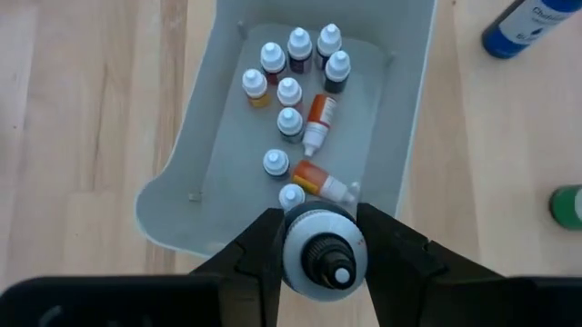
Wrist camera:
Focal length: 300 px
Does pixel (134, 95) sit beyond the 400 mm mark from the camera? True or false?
false
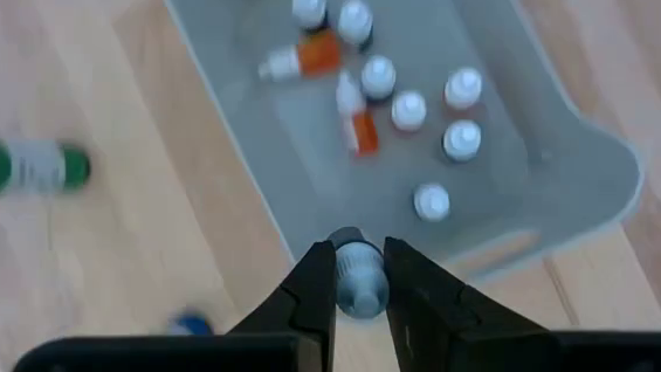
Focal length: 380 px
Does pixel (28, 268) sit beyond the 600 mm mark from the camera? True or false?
false
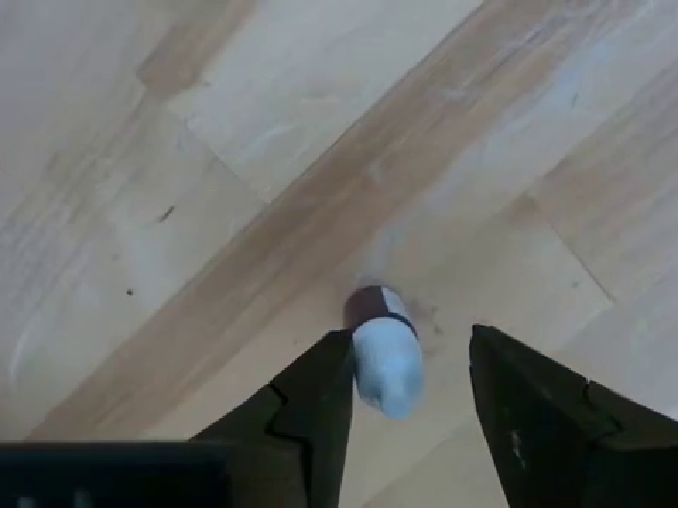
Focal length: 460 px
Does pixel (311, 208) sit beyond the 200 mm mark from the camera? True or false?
false
